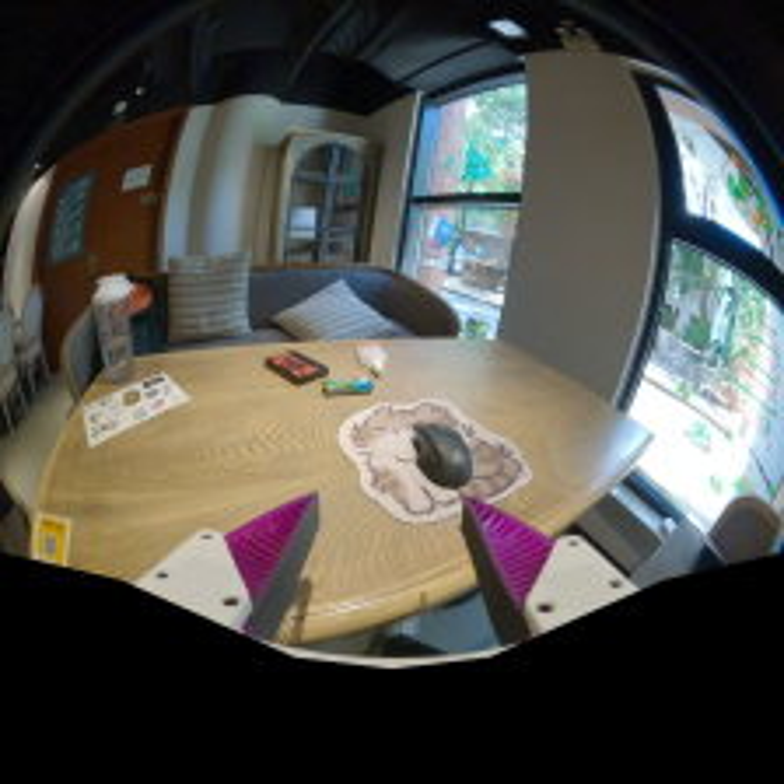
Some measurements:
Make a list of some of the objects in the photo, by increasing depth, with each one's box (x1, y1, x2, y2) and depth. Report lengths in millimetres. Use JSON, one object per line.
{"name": "black computer mouse", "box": [413, 424, 472, 490], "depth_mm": 368}
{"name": "white sticker sheet", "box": [340, 399, 532, 522], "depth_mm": 433}
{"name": "green battery", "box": [322, 378, 374, 396], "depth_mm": 530}
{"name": "black and red box", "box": [266, 350, 329, 385], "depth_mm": 580}
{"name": "white bottle", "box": [357, 340, 388, 378], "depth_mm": 661}
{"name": "striped pillow", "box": [168, 252, 252, 343], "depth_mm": 1189}
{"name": "striped pillow", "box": [273, 280, 396, 340], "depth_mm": 1404}
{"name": "gray sofa", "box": [60, 262, 462, 402], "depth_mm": 1602}
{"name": "glass door cabinet", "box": [276, 130, 378, 262], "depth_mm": 1971}

